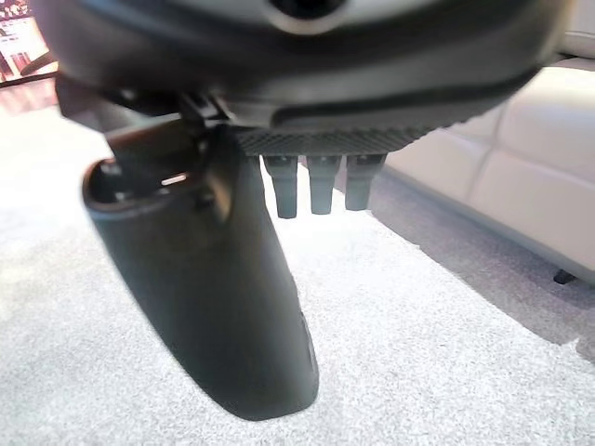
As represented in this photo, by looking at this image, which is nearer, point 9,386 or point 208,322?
point 208,322

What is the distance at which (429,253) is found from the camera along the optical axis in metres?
0.637

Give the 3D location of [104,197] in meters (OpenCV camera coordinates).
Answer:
(-0.043, -0.007, 0.063)

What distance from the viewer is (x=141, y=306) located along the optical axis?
6.8 centimetres

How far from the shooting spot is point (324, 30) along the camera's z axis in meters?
0.043

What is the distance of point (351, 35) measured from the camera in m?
0.043

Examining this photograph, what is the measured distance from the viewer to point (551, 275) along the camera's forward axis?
0.554 m

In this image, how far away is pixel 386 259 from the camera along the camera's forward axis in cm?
63.7

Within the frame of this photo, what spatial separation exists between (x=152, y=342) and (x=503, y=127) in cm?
75.3

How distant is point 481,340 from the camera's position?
469mm

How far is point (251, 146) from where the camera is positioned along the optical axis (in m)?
0.070

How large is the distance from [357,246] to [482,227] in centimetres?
30.5

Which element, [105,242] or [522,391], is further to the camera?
[522,391]

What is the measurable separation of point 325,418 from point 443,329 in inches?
9.94

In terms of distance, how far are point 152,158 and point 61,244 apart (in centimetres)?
103.7

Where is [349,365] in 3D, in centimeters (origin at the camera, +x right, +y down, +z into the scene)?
(8.6, 22.3, 46.2)

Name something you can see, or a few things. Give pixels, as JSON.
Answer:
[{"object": "pale sofa", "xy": [501, 159]}]

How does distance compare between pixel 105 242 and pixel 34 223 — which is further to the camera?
pixel 34 223
